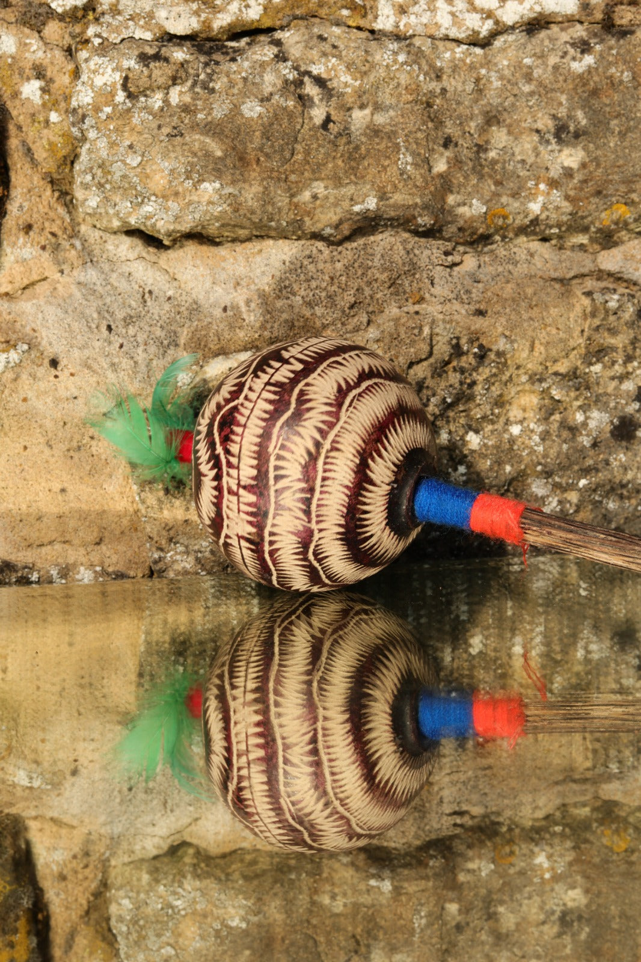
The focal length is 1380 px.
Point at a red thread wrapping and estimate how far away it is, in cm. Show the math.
Location: (498, 517)
Edge pixels: (472, 506), (522, 529)
Size in pixels = sqrt((522 - 472)**2 + (529 - 506)**2) = 55 px
Actual size ~ 2.1 cm
Depth = focal length * actual size / size in pixels = 1380 * 2.1 / 55 = 52.7 cm
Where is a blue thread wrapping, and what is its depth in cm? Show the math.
Location: (443, 503)
Edge pixels: (414, 495), (471, 511)
Size in pixels = sqrt((471 - 414)**2 + (511 - 495)**2) = 59 px
Actual size ~ 2.3 cm
Depth = focal length * actual size / size in pixels = 1380 * 2.3 / 59 = 53.8 cm
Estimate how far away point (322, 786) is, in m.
0.459
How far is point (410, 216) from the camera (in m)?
0.571
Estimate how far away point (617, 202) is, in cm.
57.4
